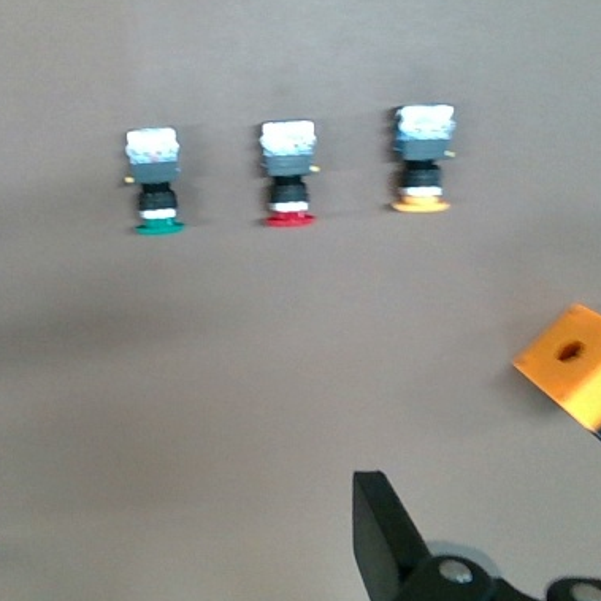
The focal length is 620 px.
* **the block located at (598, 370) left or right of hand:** right
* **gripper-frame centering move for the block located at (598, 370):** 28.8 cm right; 4.9 cm down
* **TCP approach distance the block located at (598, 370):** 26.3 cm
